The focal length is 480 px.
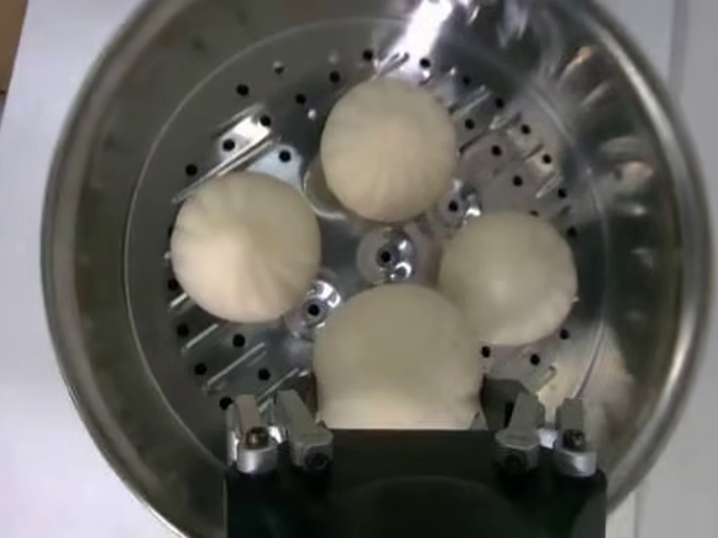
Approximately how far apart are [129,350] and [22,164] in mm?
261

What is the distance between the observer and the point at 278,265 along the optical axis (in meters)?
0.229

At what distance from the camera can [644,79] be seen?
0.227m

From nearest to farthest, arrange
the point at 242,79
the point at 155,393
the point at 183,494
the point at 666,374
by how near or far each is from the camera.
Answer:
the point at 183,494 → the point at 666,374 → the point at 155,393 → the point at 242,79

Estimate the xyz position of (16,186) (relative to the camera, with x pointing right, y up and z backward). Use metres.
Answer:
(-0.279, 0.067, -0.399)

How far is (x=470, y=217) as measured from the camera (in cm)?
28.6

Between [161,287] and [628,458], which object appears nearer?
[628,458]

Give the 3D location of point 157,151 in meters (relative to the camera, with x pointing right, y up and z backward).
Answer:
(-0.107, 0.062, -0.257)

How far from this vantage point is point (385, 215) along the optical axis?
0.259 meters

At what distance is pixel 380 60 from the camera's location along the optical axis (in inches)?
11.24

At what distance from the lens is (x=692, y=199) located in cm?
22.5

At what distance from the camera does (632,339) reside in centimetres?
25.3

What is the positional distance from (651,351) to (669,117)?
0.380 ft

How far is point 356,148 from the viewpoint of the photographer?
0.244 m

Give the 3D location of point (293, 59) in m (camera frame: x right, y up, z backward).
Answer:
(-0.038, 0.122, -0.279)

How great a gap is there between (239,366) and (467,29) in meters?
0.231

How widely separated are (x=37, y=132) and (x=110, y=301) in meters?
0.261

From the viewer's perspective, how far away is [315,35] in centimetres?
27.8

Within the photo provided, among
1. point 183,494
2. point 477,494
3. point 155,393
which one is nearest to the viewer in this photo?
point 477,494

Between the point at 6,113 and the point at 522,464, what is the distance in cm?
46.7

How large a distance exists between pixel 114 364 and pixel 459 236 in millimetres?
182

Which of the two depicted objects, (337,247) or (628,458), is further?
(337,247)

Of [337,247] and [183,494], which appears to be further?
[337,247]
